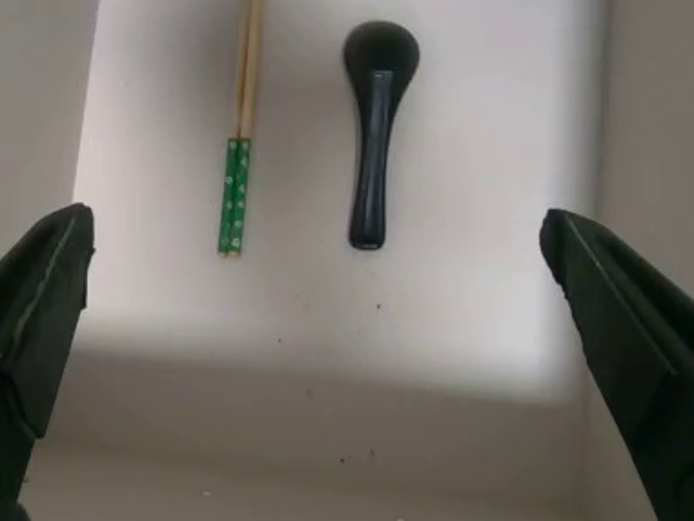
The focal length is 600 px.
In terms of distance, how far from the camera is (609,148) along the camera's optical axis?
15.33 inches

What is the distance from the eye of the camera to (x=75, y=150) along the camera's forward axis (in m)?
0.357

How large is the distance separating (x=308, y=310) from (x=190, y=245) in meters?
0.085

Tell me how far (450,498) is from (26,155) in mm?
310

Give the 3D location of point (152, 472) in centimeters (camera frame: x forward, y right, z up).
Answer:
(33.0, -11.0, -12.0)

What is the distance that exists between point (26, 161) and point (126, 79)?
0.099m

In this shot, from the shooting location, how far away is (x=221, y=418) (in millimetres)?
363

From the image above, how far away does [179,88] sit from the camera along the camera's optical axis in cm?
37.5

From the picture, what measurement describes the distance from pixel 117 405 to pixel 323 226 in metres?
0.169

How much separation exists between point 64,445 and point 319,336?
16.9 cm

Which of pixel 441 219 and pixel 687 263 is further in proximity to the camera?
pixel 441 219

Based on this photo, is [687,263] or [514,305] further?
[514,305]

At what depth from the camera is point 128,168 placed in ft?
1.204

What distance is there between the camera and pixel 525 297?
15.22 inches

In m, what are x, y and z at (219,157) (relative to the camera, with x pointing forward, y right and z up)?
(0.375, -0.082, 0.066)

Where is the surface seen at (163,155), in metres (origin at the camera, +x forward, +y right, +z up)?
(0.371, -0.118, 0.068)

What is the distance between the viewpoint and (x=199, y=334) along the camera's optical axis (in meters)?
0.365

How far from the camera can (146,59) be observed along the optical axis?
1.221 feet

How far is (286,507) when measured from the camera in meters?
0.315

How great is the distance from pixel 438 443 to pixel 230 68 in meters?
0.269
